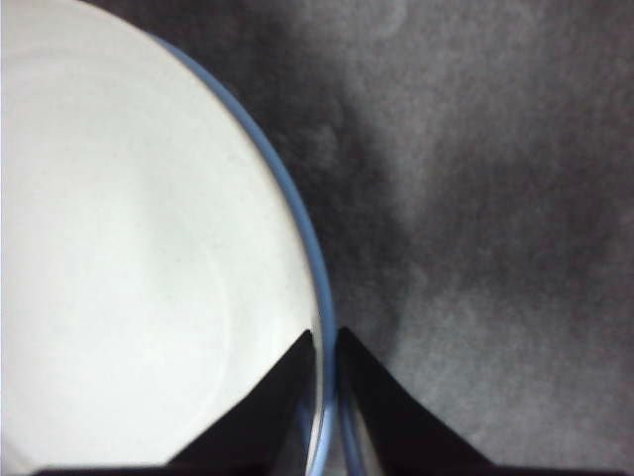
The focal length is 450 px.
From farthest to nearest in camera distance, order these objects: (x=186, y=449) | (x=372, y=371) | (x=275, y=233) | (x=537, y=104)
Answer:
(x=275, y=233) > (x=537, y=104) > (x=372, y=371) > (x=186, y=449)

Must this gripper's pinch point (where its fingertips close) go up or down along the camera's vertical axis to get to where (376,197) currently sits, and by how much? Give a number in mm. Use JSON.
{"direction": "up", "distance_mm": 42}

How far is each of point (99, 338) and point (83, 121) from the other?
0.083 metres

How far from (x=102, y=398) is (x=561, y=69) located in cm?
19.6

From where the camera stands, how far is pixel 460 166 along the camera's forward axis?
131 millimetres

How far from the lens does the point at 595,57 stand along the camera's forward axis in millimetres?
117

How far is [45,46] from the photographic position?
0.155 m

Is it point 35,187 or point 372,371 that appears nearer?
point 372,371

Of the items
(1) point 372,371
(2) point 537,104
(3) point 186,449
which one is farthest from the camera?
(2) point 537,104

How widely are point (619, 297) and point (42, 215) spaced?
0.202m

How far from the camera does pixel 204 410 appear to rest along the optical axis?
162 mm

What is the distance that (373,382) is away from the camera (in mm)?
91

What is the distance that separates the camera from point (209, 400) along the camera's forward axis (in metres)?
0.161

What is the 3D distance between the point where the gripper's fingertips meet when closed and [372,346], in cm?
2.7

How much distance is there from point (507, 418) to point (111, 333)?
144 mm

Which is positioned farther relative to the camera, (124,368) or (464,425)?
(124,368)

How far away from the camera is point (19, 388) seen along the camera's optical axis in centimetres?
19.2

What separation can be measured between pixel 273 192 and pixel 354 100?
0.040m

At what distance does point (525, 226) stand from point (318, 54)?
3.24 inches

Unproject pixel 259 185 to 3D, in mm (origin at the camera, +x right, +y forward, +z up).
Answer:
(-21, 141, 16)

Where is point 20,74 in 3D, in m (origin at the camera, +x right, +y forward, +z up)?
(-0.112, 0.165, 0.060)

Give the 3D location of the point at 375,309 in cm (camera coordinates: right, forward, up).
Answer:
(1.6, 14.4, -2.4)

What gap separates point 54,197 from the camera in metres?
0.176

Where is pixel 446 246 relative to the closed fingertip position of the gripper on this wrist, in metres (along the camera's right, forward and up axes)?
(0.036, 0.011, 0.027)

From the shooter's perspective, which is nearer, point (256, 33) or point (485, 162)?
point (485, 162)

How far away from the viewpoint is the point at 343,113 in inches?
5.58

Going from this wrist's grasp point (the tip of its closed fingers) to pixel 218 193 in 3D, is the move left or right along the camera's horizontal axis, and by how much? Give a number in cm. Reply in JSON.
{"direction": "left", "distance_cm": 3.7}
